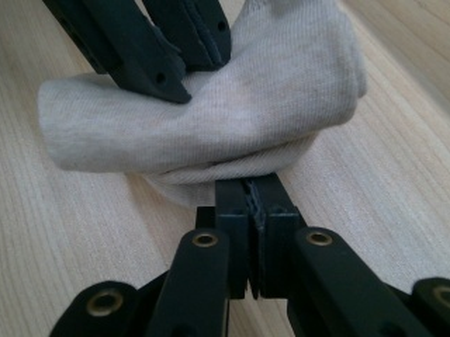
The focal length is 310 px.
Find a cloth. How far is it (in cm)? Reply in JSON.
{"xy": [287, 87], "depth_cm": 7.3}
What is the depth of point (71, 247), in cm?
11.0
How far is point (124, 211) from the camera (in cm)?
11.3
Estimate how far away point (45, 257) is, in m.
0.109
